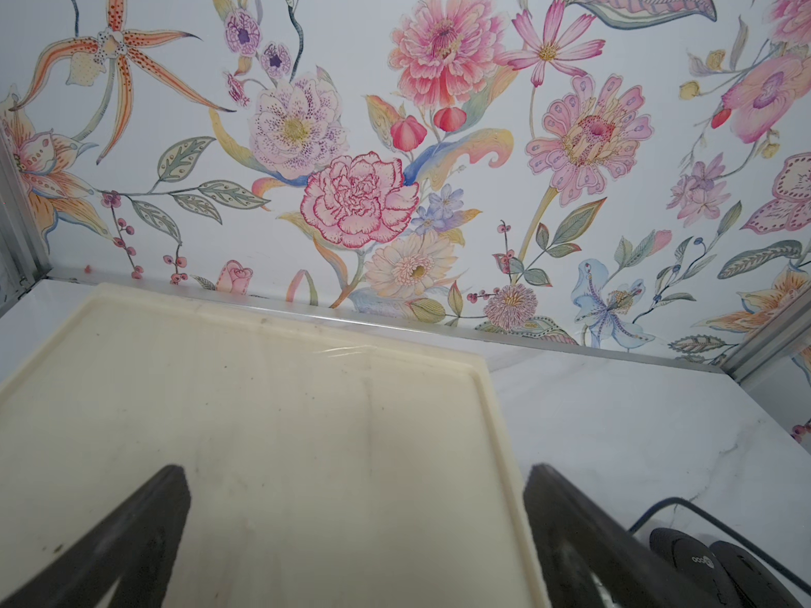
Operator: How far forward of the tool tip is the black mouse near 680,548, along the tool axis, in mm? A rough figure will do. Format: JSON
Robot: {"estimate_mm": 129}
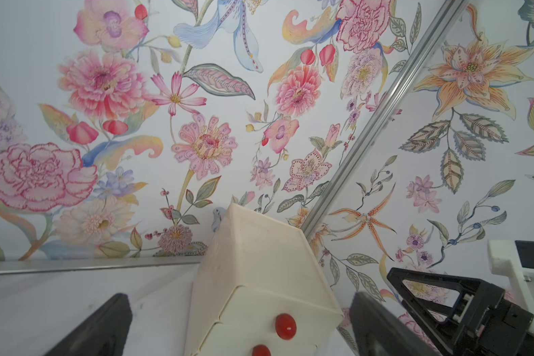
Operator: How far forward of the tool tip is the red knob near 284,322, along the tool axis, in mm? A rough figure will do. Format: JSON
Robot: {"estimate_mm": 137}
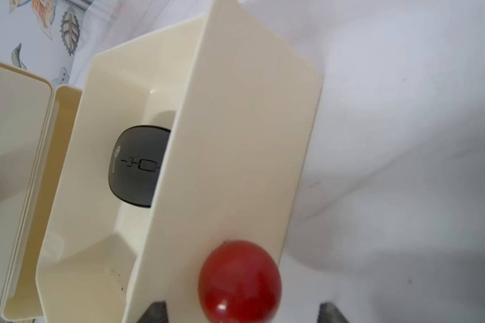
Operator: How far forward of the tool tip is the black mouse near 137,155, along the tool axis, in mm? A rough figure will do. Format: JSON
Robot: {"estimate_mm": 113}
